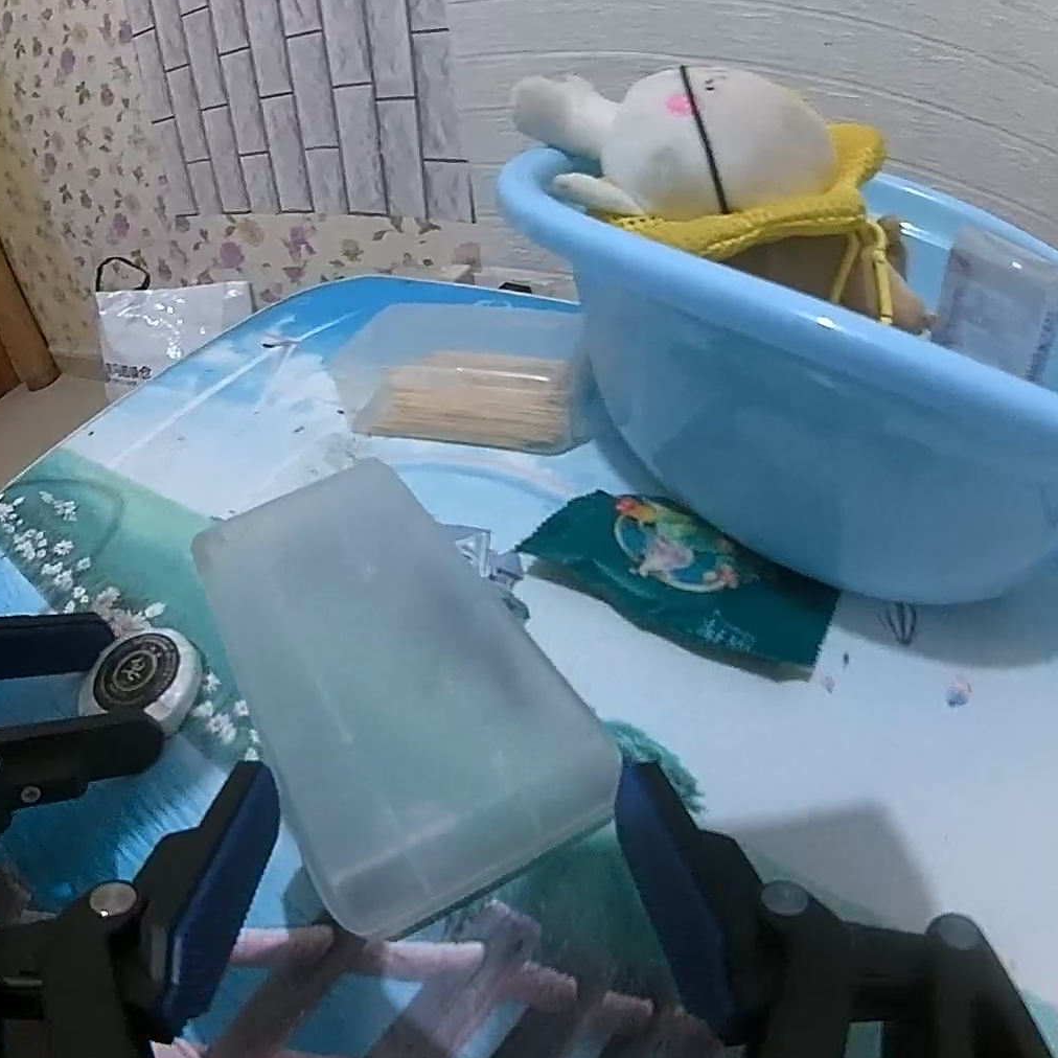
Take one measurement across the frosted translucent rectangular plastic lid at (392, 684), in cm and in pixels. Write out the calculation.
Physical span ≈ 5.8 cm
Opposite edges: (264, 753), (516, 619)
Span in the image = √((516 - 264)² + (753 - 619)²) = 285 px
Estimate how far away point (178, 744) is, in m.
0.156
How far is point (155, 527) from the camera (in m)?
0.220
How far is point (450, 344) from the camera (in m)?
0.258
